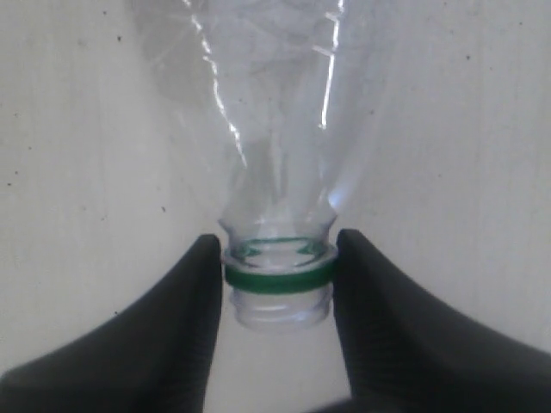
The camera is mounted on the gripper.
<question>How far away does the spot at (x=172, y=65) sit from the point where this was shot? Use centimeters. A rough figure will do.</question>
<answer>Around 13 centimeters.</answer>
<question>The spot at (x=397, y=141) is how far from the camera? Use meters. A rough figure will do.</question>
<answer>It's 0.12 meters away.</answer>
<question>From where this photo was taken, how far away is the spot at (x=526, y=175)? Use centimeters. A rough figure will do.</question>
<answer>Maybe 12 centimeters.</answer>
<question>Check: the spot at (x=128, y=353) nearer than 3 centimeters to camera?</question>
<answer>no</answer>
